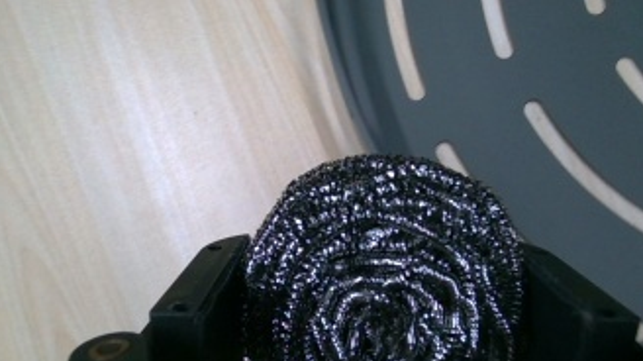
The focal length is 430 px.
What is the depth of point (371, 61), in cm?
18.3
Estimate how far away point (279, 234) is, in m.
0.068
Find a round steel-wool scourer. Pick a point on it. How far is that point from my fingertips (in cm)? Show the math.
Where the fingertips would meet: at (362, 258), depth ≈ 11.2 cm
Round steel-wool scourer: at (385, 256), depth ≈ 6.3 cm
Ahead = object depth − fingertip depth = 6.3 − 11.2 = -4.9 cm
Right of the fingertips ≈ 0.0 cm
Down from the fingertips ≈ -0.3 cm
Straight-line distance = √(ahead² + right² + down²) = √((-4.9)² + 0.0² + (-0.3)²) = 4.9 cm
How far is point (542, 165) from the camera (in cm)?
17.8
